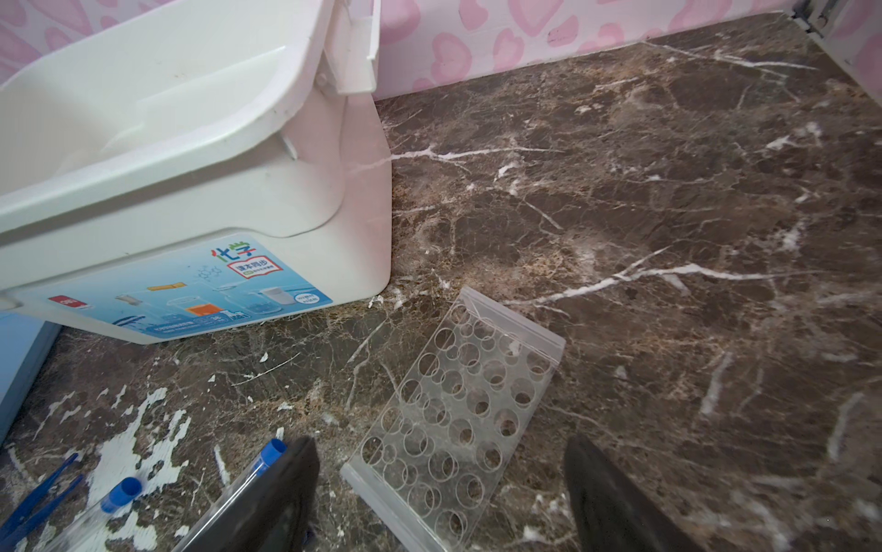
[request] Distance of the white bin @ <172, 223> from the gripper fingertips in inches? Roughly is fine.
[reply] 7
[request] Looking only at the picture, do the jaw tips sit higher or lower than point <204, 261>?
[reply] Lower
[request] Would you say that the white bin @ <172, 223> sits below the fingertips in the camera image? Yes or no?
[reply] No
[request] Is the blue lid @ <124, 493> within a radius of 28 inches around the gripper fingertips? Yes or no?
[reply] Yes
